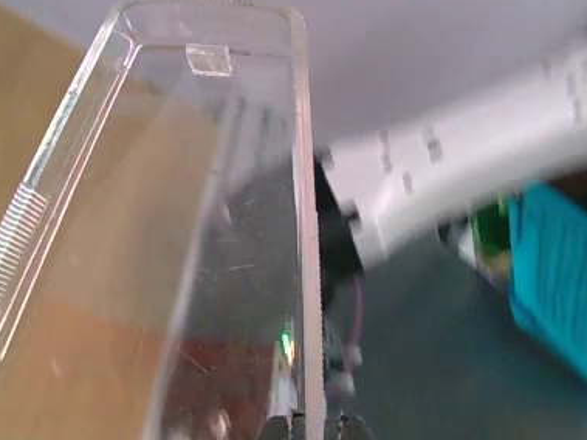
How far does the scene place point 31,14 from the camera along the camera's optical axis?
580 millimetres

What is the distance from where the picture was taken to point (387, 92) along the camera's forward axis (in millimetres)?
672

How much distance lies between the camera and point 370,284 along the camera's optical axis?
1.958ft

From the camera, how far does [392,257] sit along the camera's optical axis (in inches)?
25.48

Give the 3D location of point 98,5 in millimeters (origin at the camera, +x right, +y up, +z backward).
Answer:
(-189, 208, -599)

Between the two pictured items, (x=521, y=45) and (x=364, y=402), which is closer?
(x=364, y=402)

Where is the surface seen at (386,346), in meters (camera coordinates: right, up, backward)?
(0.085, -0.115, -0.550)

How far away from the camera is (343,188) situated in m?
0.359

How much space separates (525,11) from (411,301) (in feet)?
1.029

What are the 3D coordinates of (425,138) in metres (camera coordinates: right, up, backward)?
(0.079, 0.048, -0.361)

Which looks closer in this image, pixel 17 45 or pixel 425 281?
pixel 17 45

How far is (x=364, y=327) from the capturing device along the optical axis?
549mm

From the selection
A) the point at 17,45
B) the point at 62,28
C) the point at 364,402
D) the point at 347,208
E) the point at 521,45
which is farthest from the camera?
the point at 521,45

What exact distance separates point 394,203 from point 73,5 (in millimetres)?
417

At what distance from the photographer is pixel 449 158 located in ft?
1.151

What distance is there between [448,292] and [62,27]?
1.573 ft

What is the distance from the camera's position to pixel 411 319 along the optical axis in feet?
1.959

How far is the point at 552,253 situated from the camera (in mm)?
747

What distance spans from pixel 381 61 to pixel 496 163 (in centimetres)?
32.5

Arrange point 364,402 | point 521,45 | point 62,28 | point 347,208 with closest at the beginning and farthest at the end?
point 347,208 → point 364,402 → point 62,28 → point 521,45

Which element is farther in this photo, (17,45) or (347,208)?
(17,45)

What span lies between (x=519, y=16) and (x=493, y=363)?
14.07 inches

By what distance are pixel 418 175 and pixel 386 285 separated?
275 millimetres
